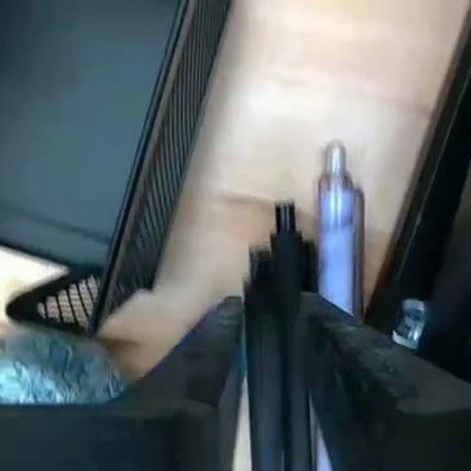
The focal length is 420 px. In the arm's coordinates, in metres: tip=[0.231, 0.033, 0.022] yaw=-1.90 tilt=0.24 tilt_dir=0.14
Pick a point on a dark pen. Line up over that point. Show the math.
Dark pen: pixel (281, 283)
Going straight down, the gripper lands at: (271, 285)
Offset right in the picture ≈ 0.003 m
Offset up in the picture ≈ 0.001 m
Picture right, in the arm's axes = (cos(yaw), sin(yaw)) = (cos(-1.90), sin(-1.90)) = (-0.323, -0.946)
Picture up, in the arm's axes = (-sin(yaw), cos(yaw)) = (0.946, -0.323)
Move = offset right × picture right + offset up × picture up = 0.003 × (-0.323, -0.946) + 0.001 × (0.946, -0.323) = (0.000, -0.003) m
New position = tip + move = (0.231, 0.033) + (0.000, -0.003) = (0.231, 0.030) m
Distance to move = √(0.000² + (-0.003)²) = 0.003 m
Lined up before moving (within 0.02 m)? 0.003 < 0.02, so yes
